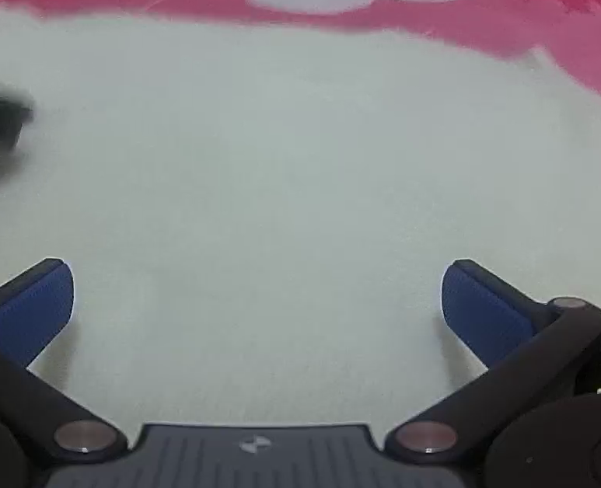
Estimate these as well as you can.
Of the surface at x=151, y=270 and the surface at x=144, y=136, the one with the larger depth is the surface at x=144, y=136.
The distance from the camera to the surface at x=245, y=83 is 10.0 inches.
Measured from the camera, the surface at x=436, y=214 is 7.5 inches away.
The surface at x=428, y=165 is at a depth of 8.2 inches.
Measured point to point, the surface at x=428, y=165 and the surface at x=436, y=214 are 1.1 inches apart.
Going straight from the surface at x=418, y=391 to the surface at x=151, y=270 covers 3.3 inches.
